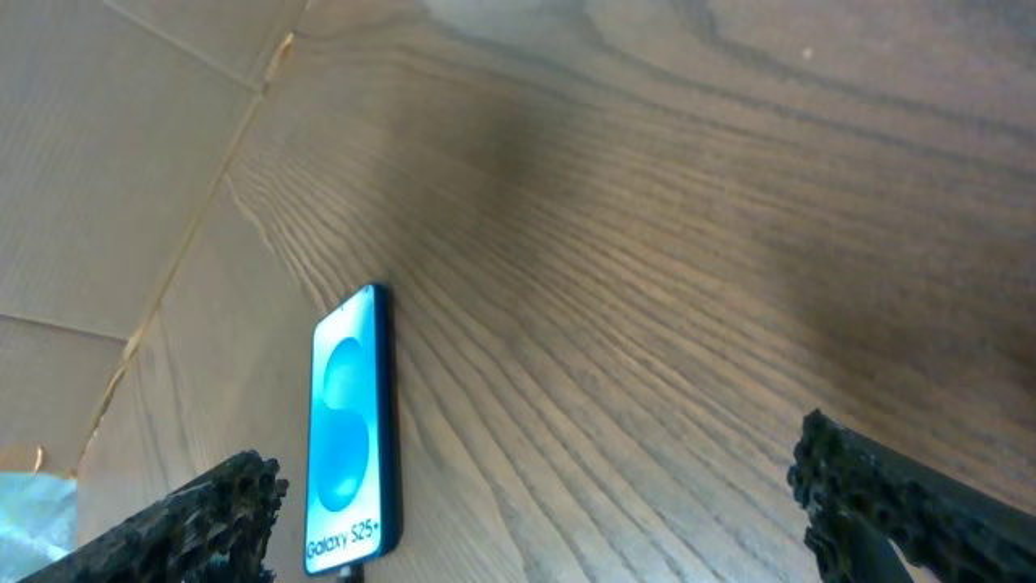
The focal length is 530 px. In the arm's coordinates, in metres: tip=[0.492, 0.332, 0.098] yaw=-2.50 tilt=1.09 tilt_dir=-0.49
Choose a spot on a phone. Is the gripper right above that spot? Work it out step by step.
Phone: at (353, 515)
Going straight down, the gripper lands at: (721, 523)
Error right in the image ≈ -0.188 m
Error up in the image ≈ 0.013 m
Image right, in the arm's axes = (cos(yaw), sin(yaw)) = (cos(-2.50), sin(-2.50)) = (-0.801, -0.598)
Image up, in the arm's axes = (-sin(yaw), cos(yaw)) = (0.598, -0.801)
Move = error right * image right + error up * image up = -0.188 * (-0.801, -0.598) + 0.013 * (0.598, -0.801) = (0.158, 0.102) m
Target = tip + move = (0.492, 0.332) + (0.158, 0.102) = (0.650, 0.434) m
Length of the move = sqrt(0.158^2 + 0.102^2) = 0.188 m
Lined up (within 0.02 m)? 0.188 >= 0.02, so no
